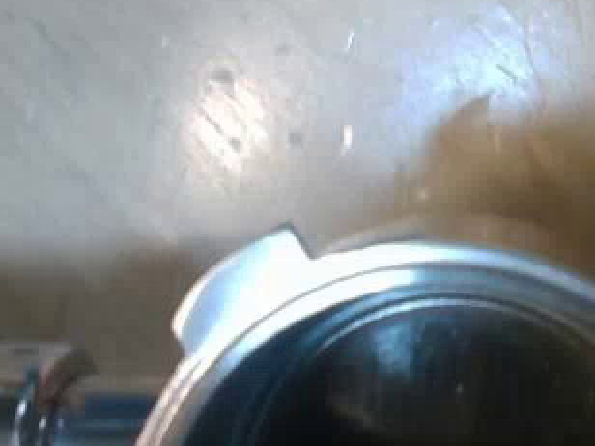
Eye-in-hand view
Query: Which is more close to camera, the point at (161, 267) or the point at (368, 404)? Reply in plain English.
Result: The closer one is the point at (368, 404).
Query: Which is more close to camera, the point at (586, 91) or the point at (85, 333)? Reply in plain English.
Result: The closer one is the point at (586, 91).
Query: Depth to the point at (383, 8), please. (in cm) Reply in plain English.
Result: Around 16.4 centimetres.
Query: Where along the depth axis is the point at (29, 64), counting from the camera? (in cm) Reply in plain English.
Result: The camera is 18.0 centimetres from the point at (29, 64).
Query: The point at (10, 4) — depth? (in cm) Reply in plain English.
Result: About 17.9 centimetres.
